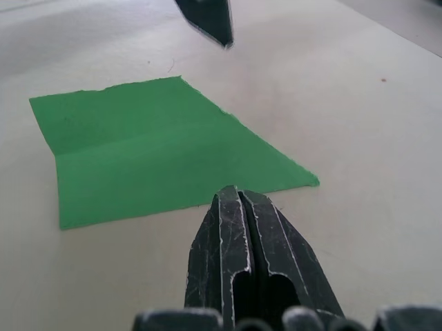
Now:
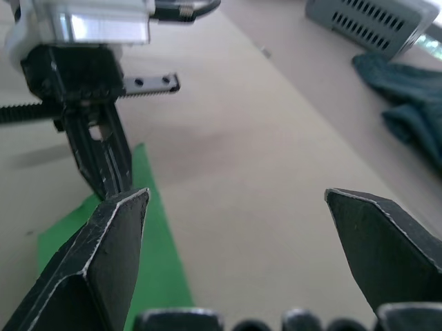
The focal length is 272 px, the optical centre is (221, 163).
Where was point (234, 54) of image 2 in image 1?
out of view
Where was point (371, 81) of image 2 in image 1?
out of view
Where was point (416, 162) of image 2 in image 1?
out of view
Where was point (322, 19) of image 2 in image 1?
out of view
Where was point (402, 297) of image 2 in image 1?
on the gripper
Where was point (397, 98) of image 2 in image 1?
out of view
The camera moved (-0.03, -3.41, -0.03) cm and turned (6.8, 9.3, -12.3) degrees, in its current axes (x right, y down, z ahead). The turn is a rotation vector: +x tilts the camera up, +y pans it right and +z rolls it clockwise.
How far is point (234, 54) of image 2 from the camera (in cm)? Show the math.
Match in image 1: out of view, so can't triangulate
Depth ≈ 35.0 cm
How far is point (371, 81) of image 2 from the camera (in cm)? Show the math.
Match in image 1: out of view, so can't triangulate
Depth ≈ 40.1 cm
